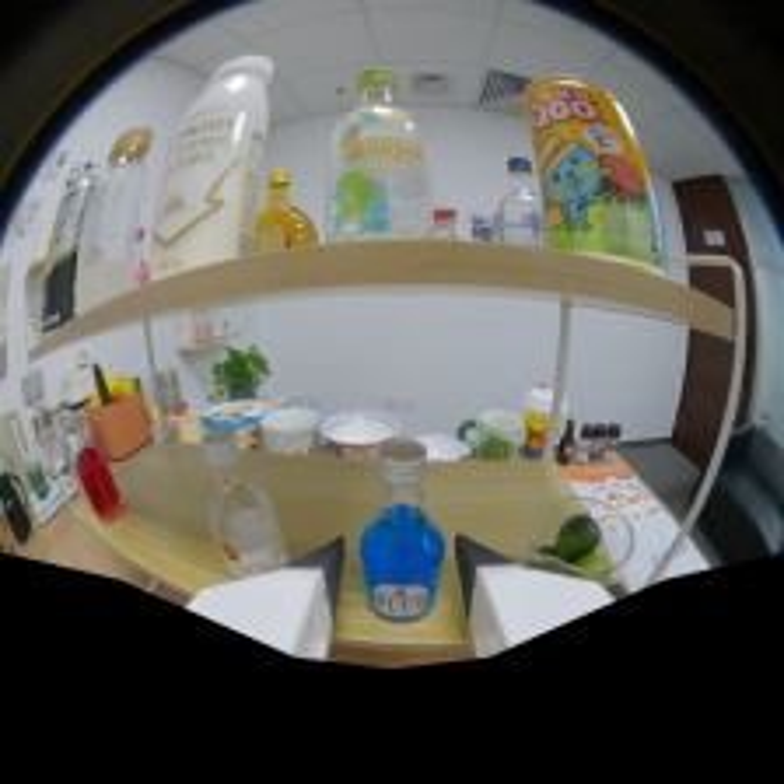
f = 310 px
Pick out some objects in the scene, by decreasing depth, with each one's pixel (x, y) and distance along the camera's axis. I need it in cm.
green potted plant: [243, 372], 129.1 cm
white bowl: [439, 446], 58.1 cm
white bowl: [355, 432], 54.9 cm
clear glass bottle: [582, 453], 54.5 cm
white bowl: [288, 432], 52.7 cm
clear glass bottle: [281, 225], 18.4 cm
clear glass bottle: [523, 208], 15.7 cm
clear glass bottle: [246, 533], 12.6 cm
glass bowl: [617, 547], 10.8 cm
clear glass bottle: [379, 187], 7.9 cm

